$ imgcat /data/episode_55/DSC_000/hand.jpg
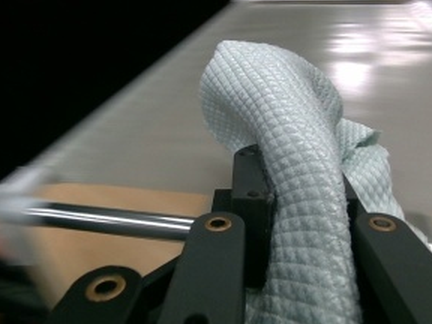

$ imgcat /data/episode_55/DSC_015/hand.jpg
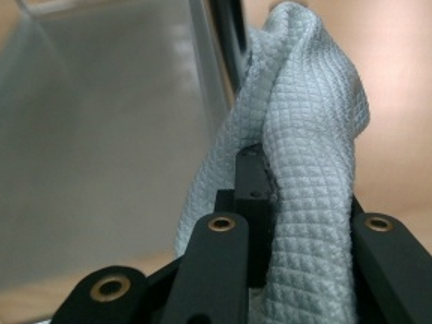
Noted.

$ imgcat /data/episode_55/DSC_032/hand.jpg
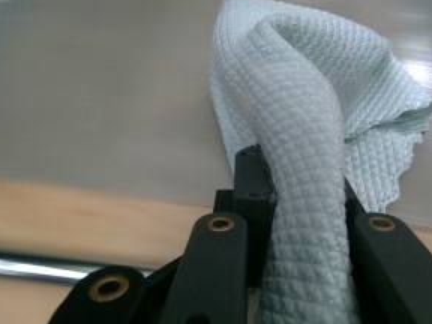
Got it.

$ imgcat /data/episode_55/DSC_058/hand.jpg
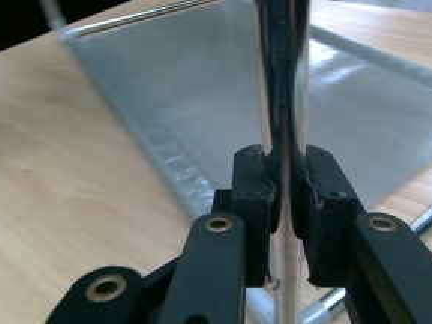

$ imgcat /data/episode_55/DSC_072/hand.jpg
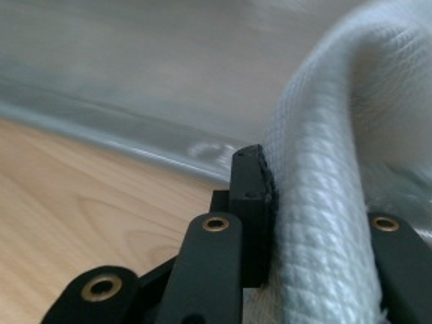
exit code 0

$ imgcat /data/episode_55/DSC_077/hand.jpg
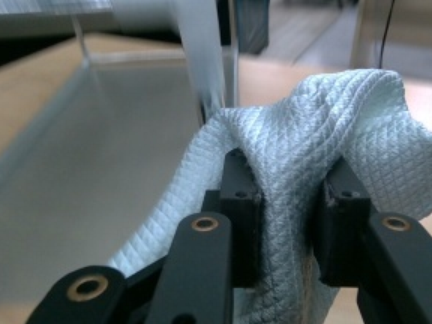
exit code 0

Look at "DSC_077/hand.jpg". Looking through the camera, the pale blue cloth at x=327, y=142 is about 8.6 cm away.
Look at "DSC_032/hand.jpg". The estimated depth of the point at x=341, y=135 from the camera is 8.5 cm.
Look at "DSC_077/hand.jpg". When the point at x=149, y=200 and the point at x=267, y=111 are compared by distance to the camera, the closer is the point at x=267, y=111.
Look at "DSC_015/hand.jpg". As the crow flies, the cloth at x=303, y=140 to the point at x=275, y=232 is 2.6 cm.
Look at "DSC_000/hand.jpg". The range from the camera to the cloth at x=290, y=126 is 8.7 cm.
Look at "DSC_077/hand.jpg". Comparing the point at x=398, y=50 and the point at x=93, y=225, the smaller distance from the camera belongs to the point at x=93, y=225.
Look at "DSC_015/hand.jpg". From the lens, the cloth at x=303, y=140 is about 8.6 cm away.
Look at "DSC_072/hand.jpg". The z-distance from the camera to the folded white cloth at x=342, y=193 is 6.9 cm.
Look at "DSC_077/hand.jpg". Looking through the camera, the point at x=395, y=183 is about 10.2 cm away.
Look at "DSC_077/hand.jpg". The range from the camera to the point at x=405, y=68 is 189.1 cm.
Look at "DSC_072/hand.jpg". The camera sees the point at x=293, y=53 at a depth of 21.2 cm.
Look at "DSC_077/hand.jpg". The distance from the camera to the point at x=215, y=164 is 11.3 cm.
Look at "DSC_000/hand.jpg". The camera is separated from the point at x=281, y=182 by 8.3 cm.
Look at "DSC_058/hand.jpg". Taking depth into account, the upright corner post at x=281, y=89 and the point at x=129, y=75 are 33.5 cm apart.
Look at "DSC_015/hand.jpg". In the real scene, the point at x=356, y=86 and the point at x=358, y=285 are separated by 6.9 cm, point to point.
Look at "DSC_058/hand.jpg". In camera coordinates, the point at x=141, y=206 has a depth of 22.7 cm.
